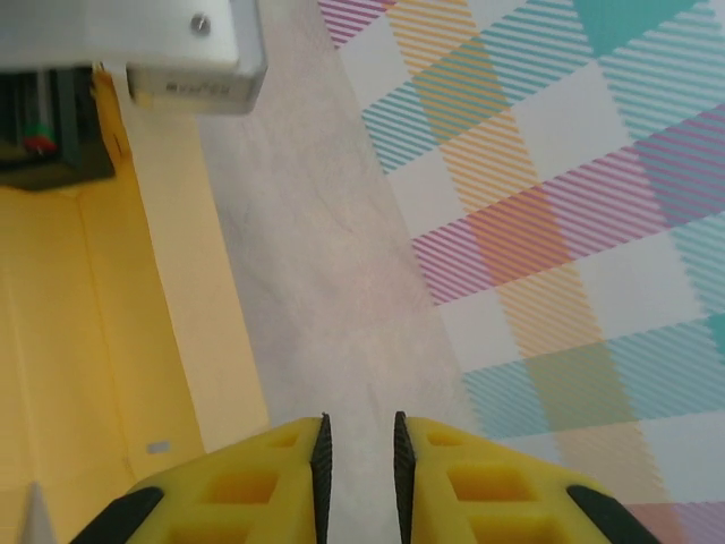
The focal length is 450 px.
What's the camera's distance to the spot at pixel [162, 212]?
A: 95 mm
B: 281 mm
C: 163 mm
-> C
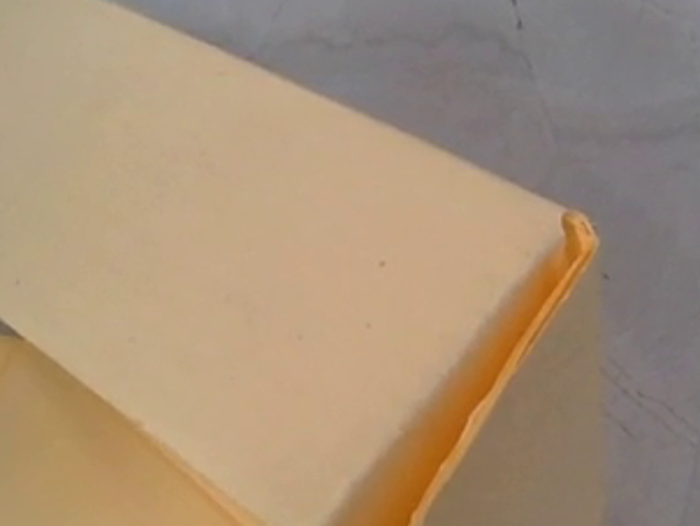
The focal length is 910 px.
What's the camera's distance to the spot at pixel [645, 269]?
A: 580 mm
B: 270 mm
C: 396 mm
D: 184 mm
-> D
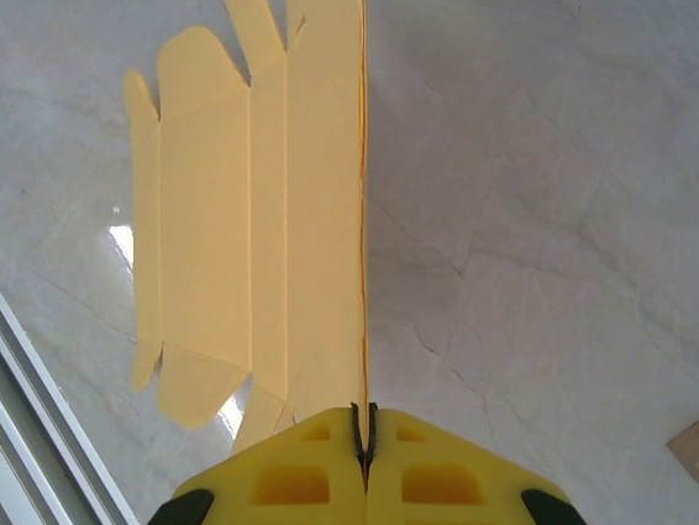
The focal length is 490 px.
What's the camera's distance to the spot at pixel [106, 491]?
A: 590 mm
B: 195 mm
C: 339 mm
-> C
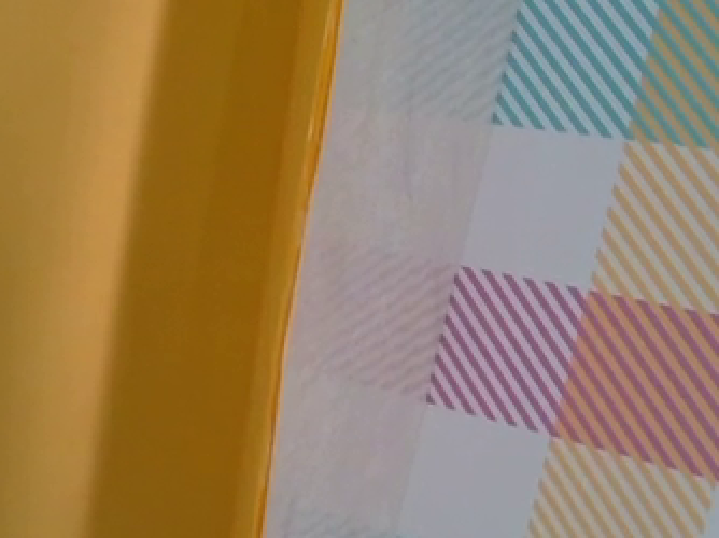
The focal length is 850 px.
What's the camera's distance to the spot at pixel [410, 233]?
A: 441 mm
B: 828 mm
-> A
